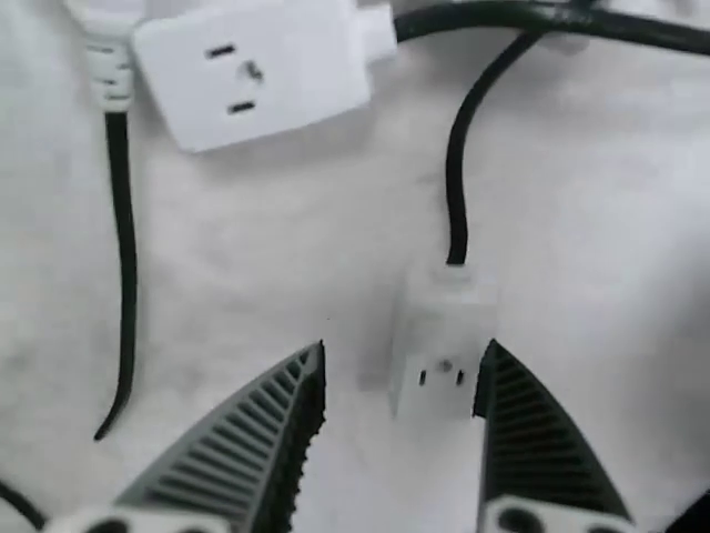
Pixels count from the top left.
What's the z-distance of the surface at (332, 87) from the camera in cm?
The depth is 10.2 cm.
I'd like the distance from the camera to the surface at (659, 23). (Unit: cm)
Close to 9.8 cm.
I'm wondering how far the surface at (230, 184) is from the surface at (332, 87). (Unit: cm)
I get 4.5 cm.
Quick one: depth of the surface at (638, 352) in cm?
17.5 cm, roughly.
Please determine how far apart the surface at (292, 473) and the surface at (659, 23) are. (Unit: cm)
Roughly 11.3 cm.
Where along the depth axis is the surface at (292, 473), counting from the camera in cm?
I'd estimate 9.9 cm.
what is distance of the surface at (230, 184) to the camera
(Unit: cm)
Its depth is about 13.4 cm.
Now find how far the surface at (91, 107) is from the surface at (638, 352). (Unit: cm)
roughly 18.4 cm
